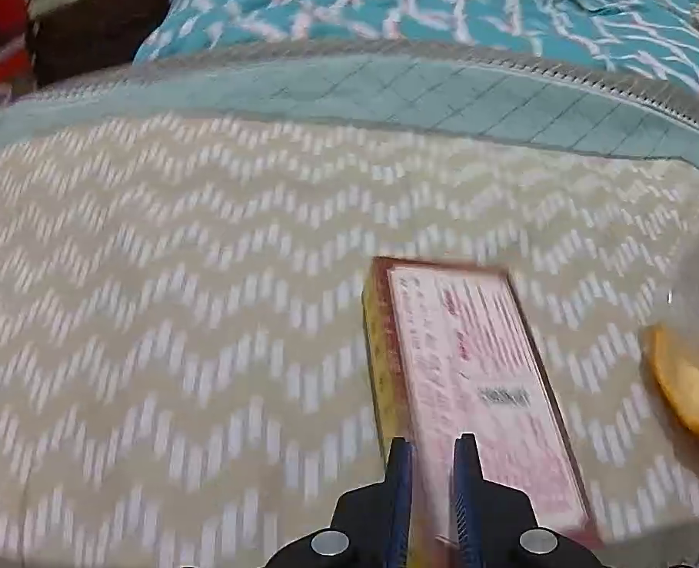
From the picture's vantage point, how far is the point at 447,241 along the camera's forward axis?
238 mm

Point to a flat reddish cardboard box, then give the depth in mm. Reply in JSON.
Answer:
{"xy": [468, 363], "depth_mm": 153}

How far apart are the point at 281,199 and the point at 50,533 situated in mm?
198

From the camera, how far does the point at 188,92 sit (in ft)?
1.113

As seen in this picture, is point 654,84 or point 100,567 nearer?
point 100,567

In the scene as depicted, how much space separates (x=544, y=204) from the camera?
0.266 meters

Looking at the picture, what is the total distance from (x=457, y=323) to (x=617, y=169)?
23.2cm

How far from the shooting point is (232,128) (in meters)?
0.306

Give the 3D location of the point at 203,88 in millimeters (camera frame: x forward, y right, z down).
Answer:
(344, -120, -156)

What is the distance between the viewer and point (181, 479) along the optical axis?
150 millimetres

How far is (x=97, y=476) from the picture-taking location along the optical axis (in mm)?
151

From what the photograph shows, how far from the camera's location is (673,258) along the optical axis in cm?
23.8

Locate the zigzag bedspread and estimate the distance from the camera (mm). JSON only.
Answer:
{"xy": [138, 286], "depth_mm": 214}

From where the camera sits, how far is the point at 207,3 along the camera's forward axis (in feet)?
1.770

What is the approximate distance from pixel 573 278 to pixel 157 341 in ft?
0.662

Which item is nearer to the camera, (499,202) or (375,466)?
(375,466)

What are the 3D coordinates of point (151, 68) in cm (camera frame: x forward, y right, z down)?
(37.9, -18.8, -20.1)

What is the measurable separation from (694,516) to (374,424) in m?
0.137

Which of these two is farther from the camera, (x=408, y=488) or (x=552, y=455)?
(x=552, y=455)
